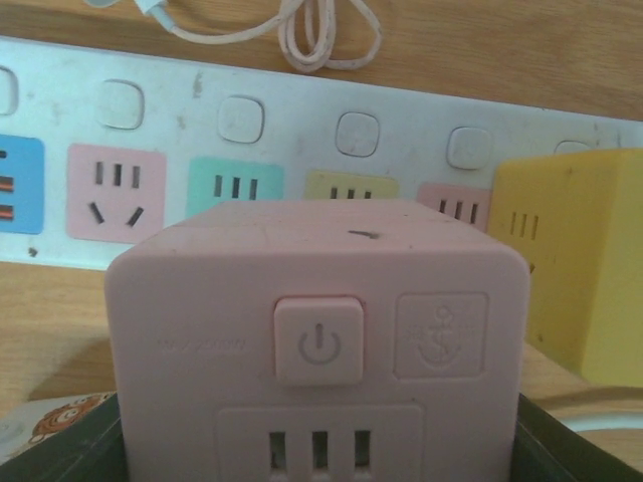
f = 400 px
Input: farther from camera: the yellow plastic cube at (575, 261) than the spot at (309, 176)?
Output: No.
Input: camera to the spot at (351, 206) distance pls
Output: ~10.3 cm.
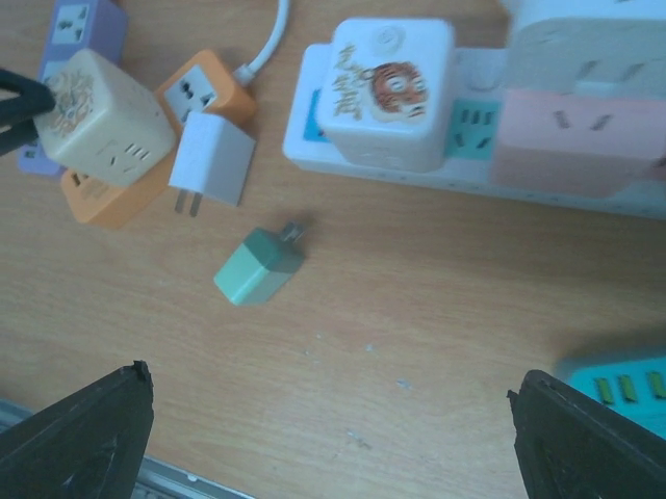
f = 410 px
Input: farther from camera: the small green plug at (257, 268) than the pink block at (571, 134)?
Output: Yes.
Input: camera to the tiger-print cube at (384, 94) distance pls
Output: ~18.1 cm.
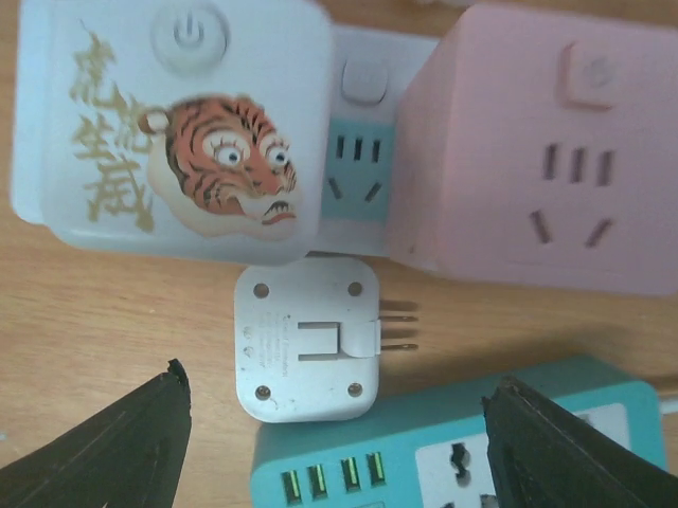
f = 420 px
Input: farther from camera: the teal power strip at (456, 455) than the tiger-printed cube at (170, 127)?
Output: Yes.
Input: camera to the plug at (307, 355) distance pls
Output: ~16.2 cm.
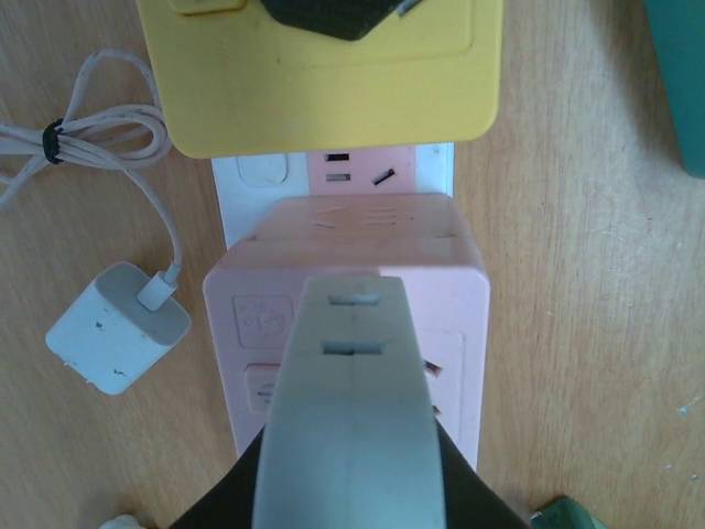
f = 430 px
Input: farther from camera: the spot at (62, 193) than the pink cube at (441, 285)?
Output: Yes.
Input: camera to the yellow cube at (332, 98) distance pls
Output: ~7.2 cm.
